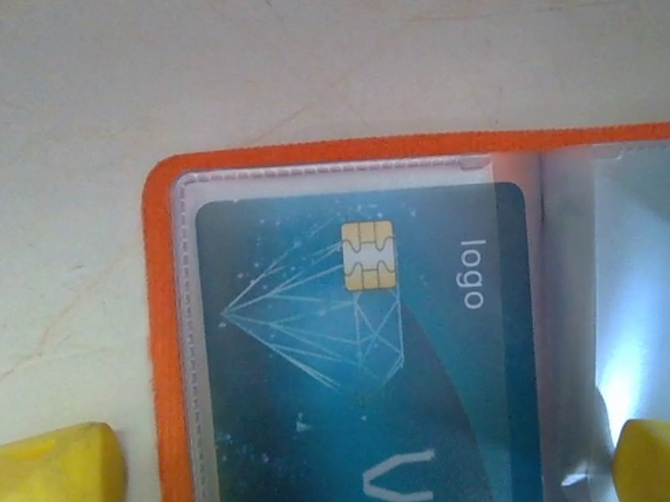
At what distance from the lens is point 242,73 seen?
9.7 centimetres

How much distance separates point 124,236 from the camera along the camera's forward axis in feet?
0.32

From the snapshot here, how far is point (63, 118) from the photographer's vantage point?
0.313ft

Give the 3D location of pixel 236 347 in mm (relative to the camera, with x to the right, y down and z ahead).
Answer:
(-17, 17, 96)

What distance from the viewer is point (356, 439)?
96 mm

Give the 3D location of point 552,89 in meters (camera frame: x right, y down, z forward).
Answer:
(0.041, -0.031, 0.100)

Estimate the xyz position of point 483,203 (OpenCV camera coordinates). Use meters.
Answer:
(0.027, -0.009, 0.097)

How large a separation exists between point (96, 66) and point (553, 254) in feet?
0.29

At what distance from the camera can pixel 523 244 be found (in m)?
0.10

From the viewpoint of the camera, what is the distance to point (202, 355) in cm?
9.6

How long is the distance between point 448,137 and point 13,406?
91mm

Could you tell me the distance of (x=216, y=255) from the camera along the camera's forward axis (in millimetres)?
96

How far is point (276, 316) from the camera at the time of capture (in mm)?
96

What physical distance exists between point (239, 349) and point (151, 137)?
40 millimetres

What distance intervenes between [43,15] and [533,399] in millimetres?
111

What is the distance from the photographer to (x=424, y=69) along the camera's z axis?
0.324 ft
